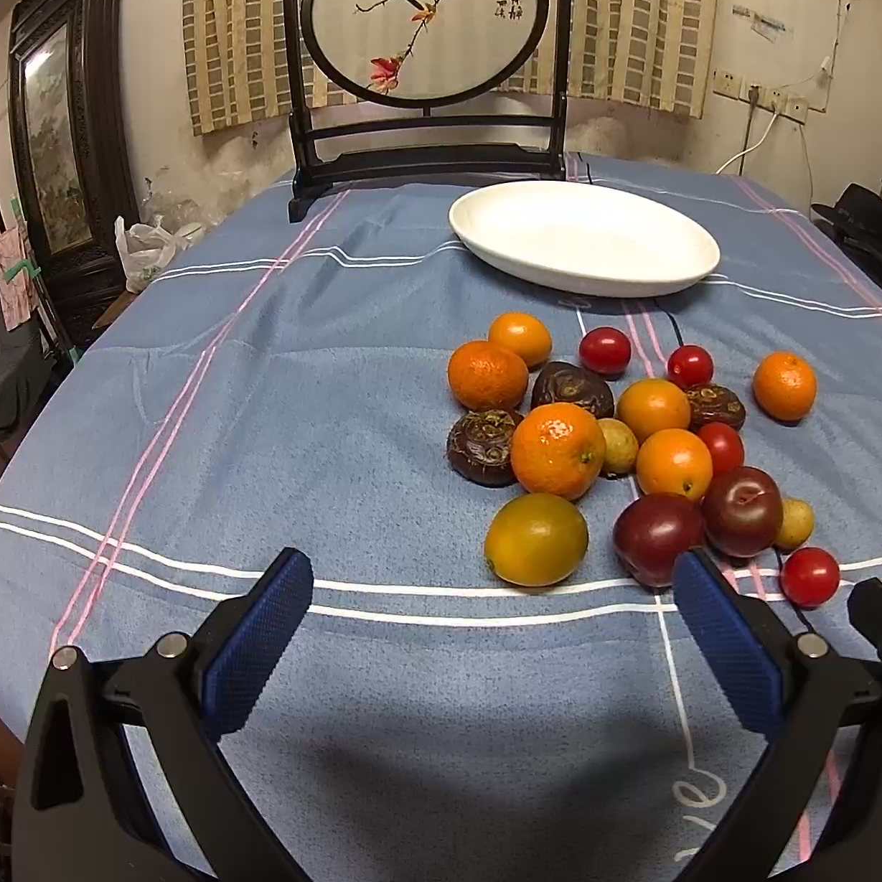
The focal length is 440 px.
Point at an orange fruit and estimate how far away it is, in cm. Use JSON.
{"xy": [555, 445], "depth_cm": 17.8}
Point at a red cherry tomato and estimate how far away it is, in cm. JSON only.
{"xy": [811, 574], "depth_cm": 15.0}
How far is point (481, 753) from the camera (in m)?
0.127
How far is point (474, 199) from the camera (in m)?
0.409
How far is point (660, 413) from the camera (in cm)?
20.9
